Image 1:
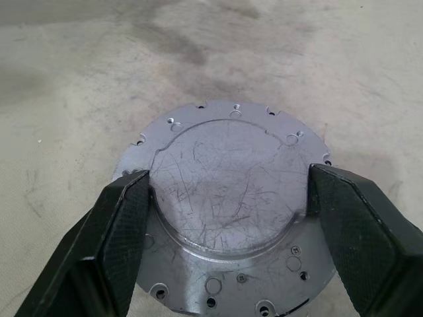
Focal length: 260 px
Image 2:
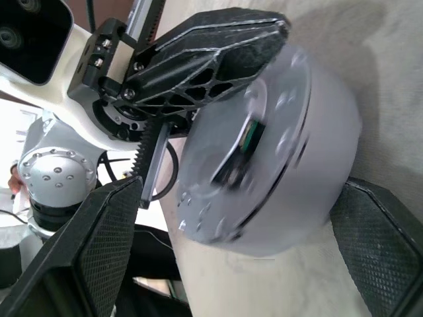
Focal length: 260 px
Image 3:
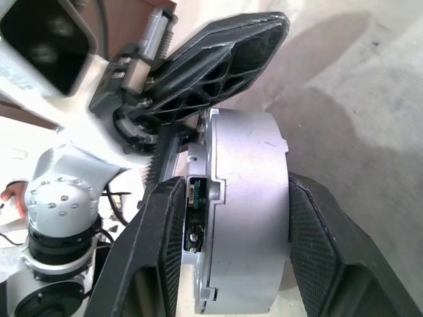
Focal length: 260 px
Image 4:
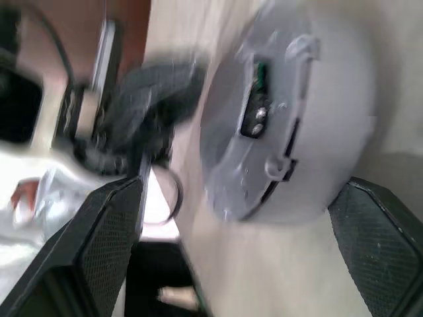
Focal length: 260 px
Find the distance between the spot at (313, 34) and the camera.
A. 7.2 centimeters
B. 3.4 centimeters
A
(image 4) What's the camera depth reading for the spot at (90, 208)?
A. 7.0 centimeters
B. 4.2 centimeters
A
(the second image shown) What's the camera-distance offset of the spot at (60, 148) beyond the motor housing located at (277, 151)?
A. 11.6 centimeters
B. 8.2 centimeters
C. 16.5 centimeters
A
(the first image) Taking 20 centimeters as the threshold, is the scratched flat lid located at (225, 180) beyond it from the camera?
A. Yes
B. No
B
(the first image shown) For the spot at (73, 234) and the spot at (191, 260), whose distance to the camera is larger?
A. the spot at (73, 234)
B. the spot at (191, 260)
B
